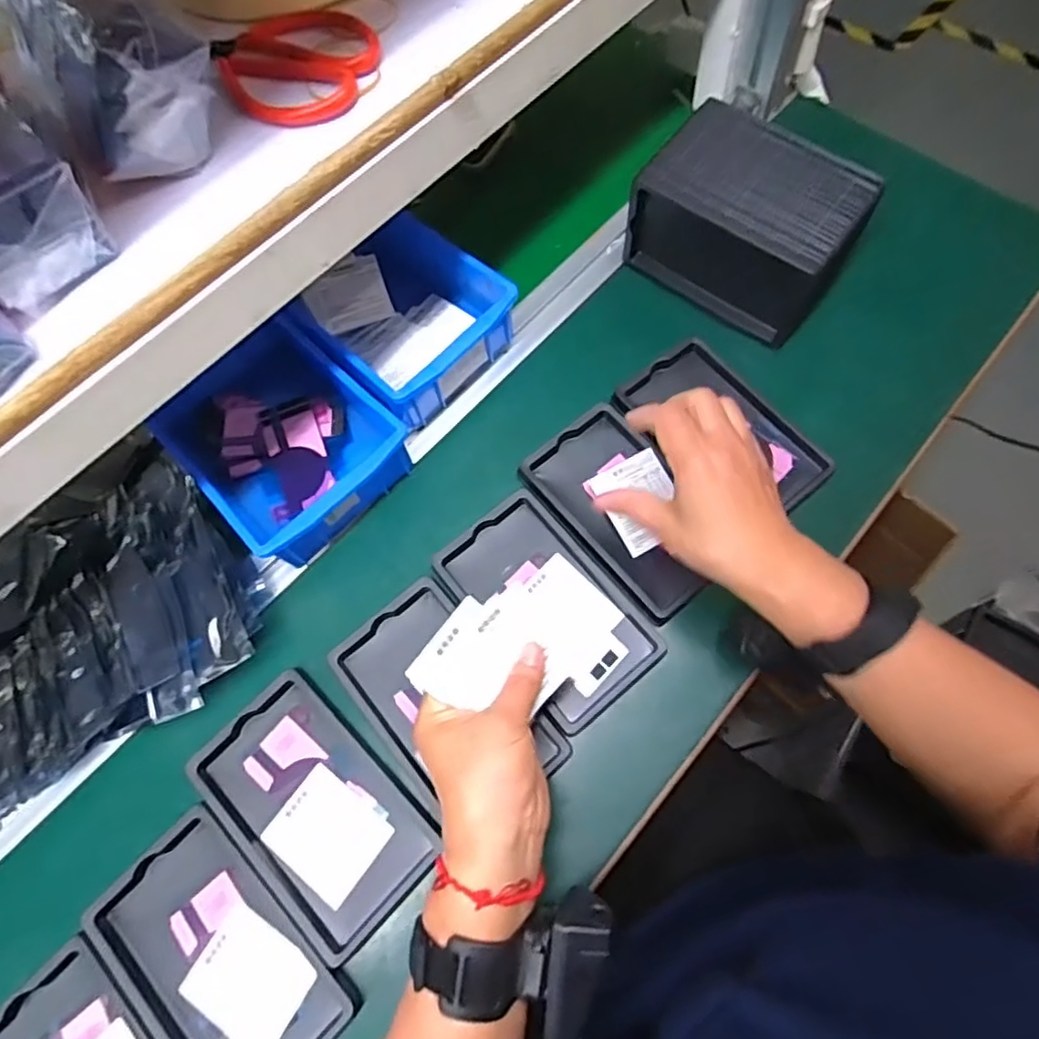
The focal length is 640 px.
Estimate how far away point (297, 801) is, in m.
0.41
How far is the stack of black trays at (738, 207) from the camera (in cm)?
53.0
